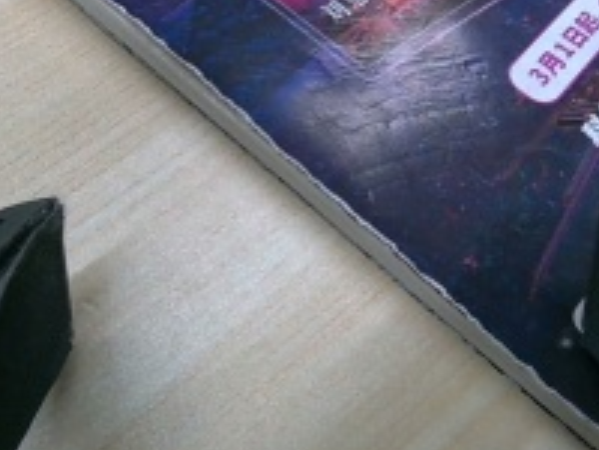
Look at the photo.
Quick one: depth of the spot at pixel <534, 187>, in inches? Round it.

It's 5 inches away.

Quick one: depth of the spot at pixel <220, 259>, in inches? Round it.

It's 4 inches away.

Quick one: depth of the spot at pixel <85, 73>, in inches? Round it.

It's 5 inches away.

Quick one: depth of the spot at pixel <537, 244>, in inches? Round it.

It's 4 inches away.

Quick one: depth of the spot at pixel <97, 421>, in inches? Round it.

It's 4 inches away.

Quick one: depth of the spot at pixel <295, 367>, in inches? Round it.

It's 4 inches away.

